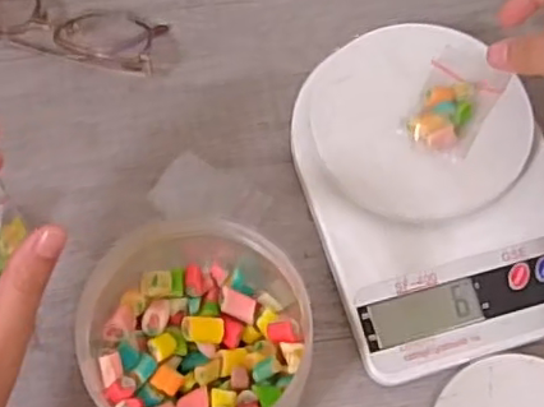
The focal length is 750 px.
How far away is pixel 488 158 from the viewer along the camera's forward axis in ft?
1.23

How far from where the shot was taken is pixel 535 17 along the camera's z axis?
1.236ft

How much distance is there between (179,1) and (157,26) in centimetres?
2.4

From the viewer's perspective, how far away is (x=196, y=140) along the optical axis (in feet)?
1.38

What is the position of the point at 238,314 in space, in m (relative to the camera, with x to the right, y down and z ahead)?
(-0.015, 0.049, 0.333)

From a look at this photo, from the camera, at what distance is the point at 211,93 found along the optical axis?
1.437 feet

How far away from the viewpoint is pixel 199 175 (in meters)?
0.41

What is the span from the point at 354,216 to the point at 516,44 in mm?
112

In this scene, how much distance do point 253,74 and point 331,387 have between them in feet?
0.62

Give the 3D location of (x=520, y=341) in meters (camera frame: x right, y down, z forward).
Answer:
(0.119, 0.066, 0.358)

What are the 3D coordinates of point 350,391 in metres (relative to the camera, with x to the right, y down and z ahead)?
(0.038, 0.091, 0.362)

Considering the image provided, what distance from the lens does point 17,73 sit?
0.44 metres

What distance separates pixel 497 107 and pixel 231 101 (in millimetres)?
148

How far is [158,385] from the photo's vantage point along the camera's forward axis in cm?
31.8

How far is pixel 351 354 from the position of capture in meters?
0.37

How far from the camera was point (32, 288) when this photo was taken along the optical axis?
0.27 m
